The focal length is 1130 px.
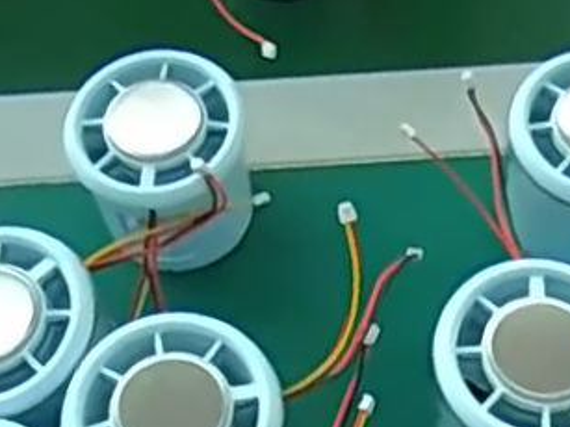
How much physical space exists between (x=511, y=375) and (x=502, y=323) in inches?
0.58

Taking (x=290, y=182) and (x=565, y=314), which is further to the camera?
(x=290, y=182)

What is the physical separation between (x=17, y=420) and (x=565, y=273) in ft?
0.51

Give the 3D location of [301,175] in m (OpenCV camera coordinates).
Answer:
(0.006, -0.014, 0.400)

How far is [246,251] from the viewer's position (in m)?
0.39

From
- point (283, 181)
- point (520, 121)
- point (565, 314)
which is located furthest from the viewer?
point (283, 181)

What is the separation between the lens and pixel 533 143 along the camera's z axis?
0.34m

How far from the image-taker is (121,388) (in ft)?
1.00

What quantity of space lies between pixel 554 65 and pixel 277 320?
126 millimetres

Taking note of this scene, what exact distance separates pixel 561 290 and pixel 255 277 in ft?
0.38

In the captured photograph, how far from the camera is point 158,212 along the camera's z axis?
354 mm

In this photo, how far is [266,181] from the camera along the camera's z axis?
39.9 cm

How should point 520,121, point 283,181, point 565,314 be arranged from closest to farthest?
point 565,314
point 520,121
point 283,181

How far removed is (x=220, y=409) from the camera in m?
0.31

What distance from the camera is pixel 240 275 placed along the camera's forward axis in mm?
392

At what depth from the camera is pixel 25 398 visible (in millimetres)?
311

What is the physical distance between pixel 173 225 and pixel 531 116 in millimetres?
117

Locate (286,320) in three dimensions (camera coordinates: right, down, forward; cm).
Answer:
(0.1, 3.6, 38.7)

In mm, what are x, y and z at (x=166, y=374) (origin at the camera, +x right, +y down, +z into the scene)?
(-32, 43, 306)

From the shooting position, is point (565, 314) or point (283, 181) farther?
point (283, 181)

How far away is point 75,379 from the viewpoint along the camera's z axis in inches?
12.20
